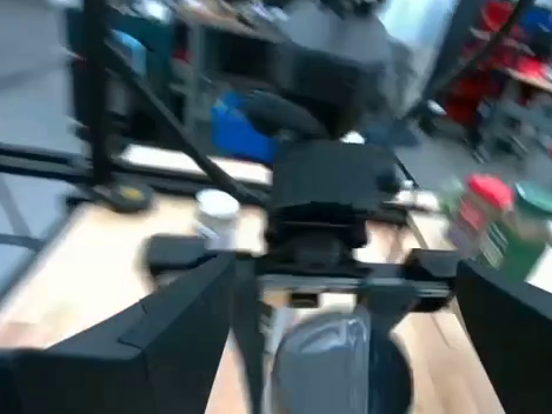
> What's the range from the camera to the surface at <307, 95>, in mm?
209
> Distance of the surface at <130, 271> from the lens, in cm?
53.2
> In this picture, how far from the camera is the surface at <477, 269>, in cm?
9.3
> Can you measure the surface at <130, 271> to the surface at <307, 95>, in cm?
41.3
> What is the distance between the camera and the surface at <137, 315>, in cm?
7.2
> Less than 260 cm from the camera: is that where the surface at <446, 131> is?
No
